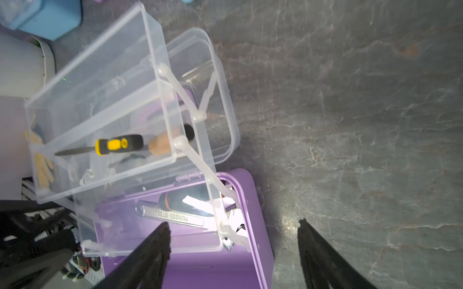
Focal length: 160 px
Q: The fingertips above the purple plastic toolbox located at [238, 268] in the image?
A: Yes.
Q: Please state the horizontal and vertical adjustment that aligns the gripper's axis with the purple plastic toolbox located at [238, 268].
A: It's 1.0 centimeters right and 19.0 centimeters down in the gripper's frame.
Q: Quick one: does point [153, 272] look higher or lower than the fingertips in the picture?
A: In the picture, point [153, 272] appears lower than the fingertips.
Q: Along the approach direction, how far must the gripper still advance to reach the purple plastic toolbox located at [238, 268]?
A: Around 8.0 centimeters forward.
